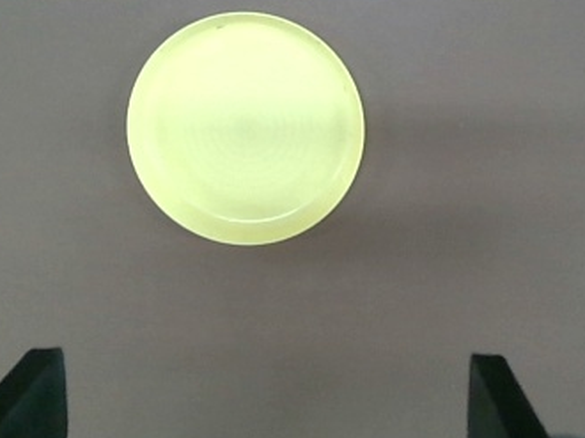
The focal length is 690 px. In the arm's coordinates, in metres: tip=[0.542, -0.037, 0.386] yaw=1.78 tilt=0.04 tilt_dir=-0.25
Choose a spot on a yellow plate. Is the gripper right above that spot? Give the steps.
Yellow plate: at (245, 125)
Spot straight below the gripper: (307, 120)
Error right in the image ≈ -0.051 m
Error up in the image ≈ -0.004 m
Image right, in the arm's axes = (cos(yaw), sin(yaw)) = (cos(1.78), sin(1.78)) = (-0.208, 0.978)
Image up, in the arm's axes = (-sin(yaw), cos(yaw)) = (-0.978, -0.208)
Move = error right * image right + error up * image up = -0.051 * (-0.208, 0.978) + (-0.004) * (-0.978, -0.208) = (0.015, -0.049) m
Target = tip + move = (0.542, -0.037) + (0.015, -0.049) = (0.557, -0.086) m
Length of the move = sqrt(0.015^2 + (-0.049)^2) = 0.051 m
Lined up (within 0.02 m)? 0.051 >= 0.02, so no
